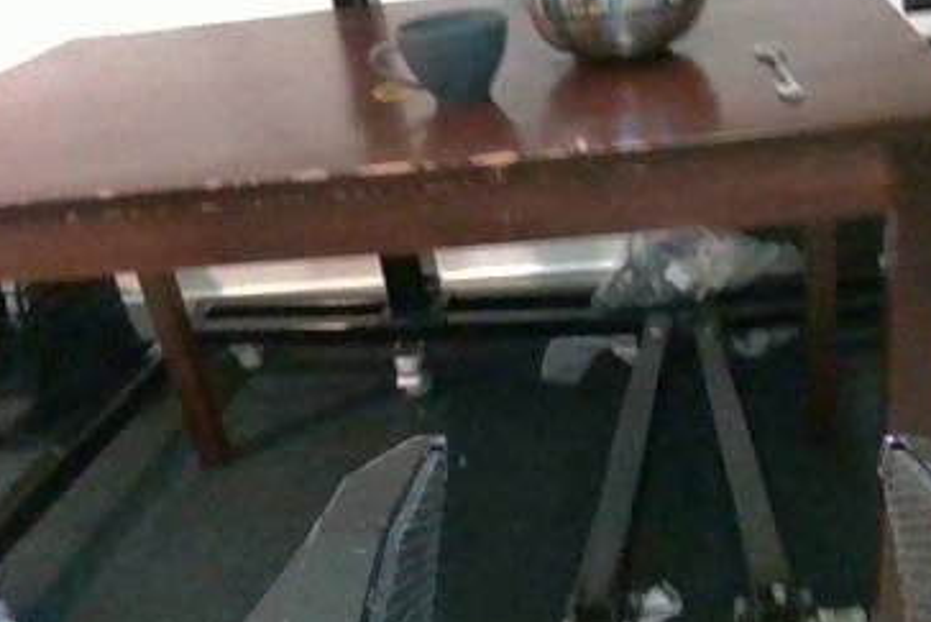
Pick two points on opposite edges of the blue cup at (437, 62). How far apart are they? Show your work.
True span ~ 6.4 cm
Endpoints: (437, 14), (437, 98)
Span in pixels = 98 - 14 = 84 px
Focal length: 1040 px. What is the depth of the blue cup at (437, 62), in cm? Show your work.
Depth = focal length * true span / span in pixels = 1040 * 6.4 / 84 = 79.2 cm
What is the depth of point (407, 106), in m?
0.837
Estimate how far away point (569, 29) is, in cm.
83.6
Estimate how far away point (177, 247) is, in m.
0.768
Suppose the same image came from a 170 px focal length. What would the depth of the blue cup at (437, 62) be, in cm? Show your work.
Depth = focal length * true span / span in pixels = 170 * 6.4 / 84 = 13.0 cm
